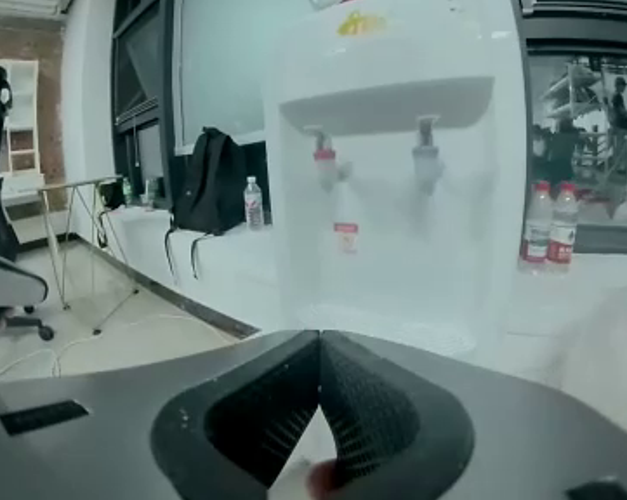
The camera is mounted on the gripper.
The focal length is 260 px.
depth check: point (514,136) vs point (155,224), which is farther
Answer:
Point (155,224)
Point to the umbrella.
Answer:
I can't find the umbrella in this picture.
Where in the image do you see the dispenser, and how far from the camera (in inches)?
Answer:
(396,183), 11.4 inches
